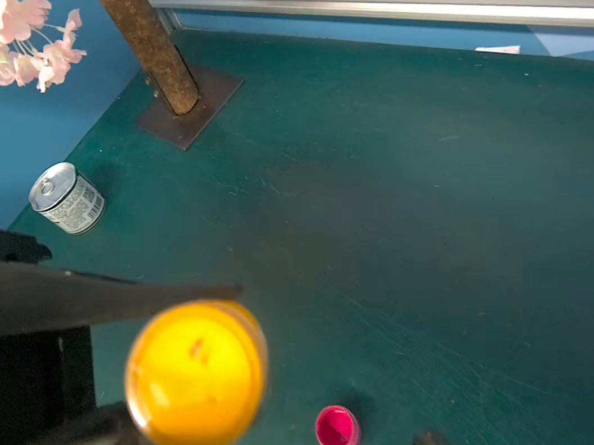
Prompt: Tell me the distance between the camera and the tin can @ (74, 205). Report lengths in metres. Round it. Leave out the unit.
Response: 0.52

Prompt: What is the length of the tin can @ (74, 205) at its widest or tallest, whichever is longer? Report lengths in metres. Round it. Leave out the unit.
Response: 0.10

